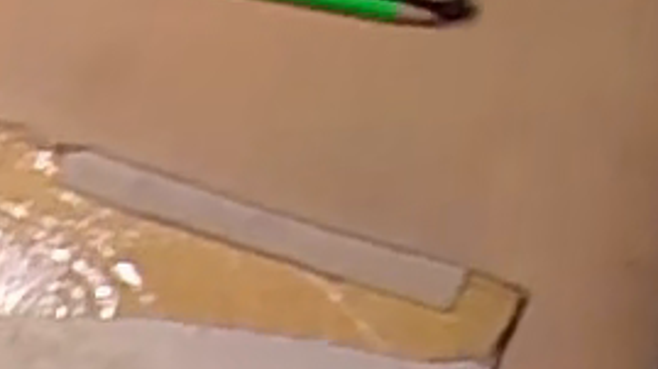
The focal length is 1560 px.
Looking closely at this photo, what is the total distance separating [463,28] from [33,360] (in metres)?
0.208

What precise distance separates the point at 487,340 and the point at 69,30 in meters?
0.194

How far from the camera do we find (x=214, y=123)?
0.518 meters

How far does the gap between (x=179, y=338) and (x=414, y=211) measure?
0.091 m

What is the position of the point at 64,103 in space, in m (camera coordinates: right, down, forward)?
(-0.092, -0.028, 0.536)

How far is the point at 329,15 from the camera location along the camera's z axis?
57.0cm

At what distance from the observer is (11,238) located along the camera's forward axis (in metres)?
0.491

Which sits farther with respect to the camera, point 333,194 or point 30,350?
point 333,194

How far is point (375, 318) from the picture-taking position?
0.478 m

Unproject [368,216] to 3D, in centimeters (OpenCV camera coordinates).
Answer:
(1.2, 1.0, 50.5)

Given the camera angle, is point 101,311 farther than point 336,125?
No

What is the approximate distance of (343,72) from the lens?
0.554 meters

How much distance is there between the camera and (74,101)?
0.534m

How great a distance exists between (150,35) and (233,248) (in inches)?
3.99

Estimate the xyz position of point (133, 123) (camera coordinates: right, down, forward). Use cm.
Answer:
(-6.5, -2.0, 51.6)

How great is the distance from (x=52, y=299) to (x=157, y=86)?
0.298 ft

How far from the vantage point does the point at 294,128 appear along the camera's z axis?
52.5 centimetres

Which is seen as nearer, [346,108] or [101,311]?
[101,311]

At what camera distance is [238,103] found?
1.753ft

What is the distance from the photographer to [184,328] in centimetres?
47.0

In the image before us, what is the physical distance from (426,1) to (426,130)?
2.31 inches
